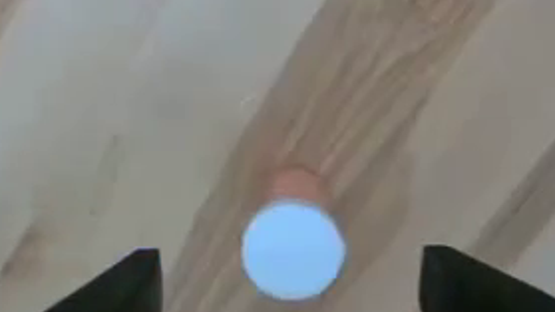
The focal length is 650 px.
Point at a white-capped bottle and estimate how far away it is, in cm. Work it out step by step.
Pixel: (293, 245)
Edge pixels: (241, 234), (343, 234)
Size in pixels = 343 - 241 = 102 px
True size ≈ 2.6 cm
Distance = focal length · true size / size in pixels = 650 · 2.6 / 102 = 16.6 cm
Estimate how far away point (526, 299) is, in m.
0.084
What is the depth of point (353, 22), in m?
0.214
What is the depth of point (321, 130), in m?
0.221
